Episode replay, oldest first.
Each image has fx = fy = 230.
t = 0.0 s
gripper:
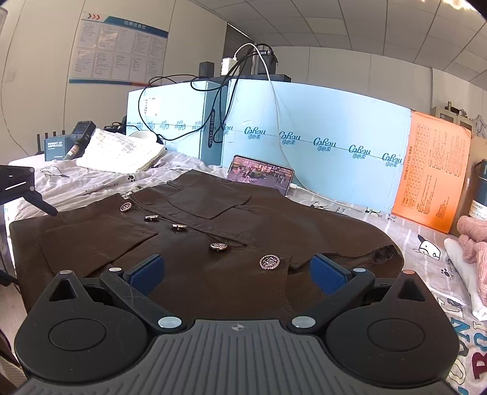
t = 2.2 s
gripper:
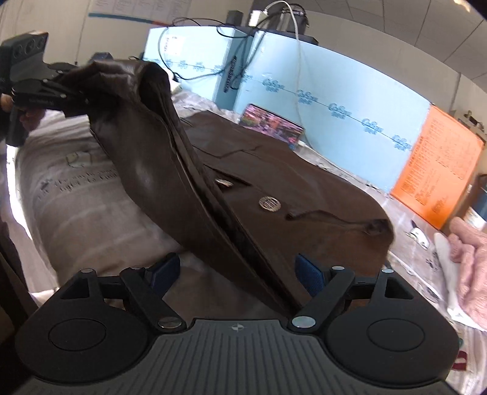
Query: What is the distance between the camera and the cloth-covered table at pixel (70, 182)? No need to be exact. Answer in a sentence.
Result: Looking through the camera, the cloth-covered table at pixel (70, 182) is about 20 cm away.
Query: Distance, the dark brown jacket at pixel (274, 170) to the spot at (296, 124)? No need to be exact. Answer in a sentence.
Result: A straight line from the dark brown jacket at pixel (274, 170) to the spot at (296, 124) would be 24 cm long.
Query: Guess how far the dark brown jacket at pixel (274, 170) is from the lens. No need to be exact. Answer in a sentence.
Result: Judging by eye, the dark brown jacket at pixel (274, 170) is 33 cm from the camera.
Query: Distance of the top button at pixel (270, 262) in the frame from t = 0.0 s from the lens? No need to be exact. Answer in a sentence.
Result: The top button at pixel (270, 262) in the frame from t = 0.0 s sits 23 cm from the camera.
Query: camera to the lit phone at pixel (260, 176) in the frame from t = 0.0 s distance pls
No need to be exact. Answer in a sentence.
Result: The z-distance from the camera to the lit phone at pixel (260, 176) in the frame from t = 0.0 s is 54 cm.
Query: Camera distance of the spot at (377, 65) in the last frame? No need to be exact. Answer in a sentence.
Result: The distance from the camera to the spot at (377, 65) in the last frame is 280 cm.
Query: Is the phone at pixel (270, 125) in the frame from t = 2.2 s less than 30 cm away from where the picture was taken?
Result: no
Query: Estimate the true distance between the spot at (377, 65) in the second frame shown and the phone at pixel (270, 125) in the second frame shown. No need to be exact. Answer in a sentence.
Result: The segment joining the spot at (377, 65) in the second frame shown and the phone at pixel (270, 125) in the second frame shown has a length of 389 cm.
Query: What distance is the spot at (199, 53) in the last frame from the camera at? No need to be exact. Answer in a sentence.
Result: Relative to the camera, the spot at (199, 53) in the last frame sits at a depth of 59 cm.
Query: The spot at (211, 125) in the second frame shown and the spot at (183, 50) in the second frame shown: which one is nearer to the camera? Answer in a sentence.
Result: Comparing the spot at (211, 125) in the second frame shown and the spot at (183, 50) in the second frame shown, the smaller distance from the camera belongs to the spot at (211, 125) in the second frame shown.
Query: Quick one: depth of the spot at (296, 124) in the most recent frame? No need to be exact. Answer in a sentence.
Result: The depth of the spot at (296, 124) in the most recent frame is 51 cm.
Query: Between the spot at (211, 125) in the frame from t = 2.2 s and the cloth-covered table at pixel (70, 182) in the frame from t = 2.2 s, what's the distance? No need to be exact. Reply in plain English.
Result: Straight-line distance, the spot at (211, 125) in the frame from t = 2.2 s to the cloth-covered table at pixel (70, 182) in the frame from t = 2.2 s: 31 cm.
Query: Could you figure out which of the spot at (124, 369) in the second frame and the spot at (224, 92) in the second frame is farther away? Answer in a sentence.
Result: Of the spot at (124, 369) in the second frame and the spot at (224, 92) in the second frame, the more remote from the camera is the spot at (224, 92) in the second frame.
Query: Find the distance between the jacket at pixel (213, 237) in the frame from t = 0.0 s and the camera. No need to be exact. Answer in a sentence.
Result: The picture puts the jacket at pixel (213, 237) in the frame from t = 0.0 s at a depth of 28 cm.
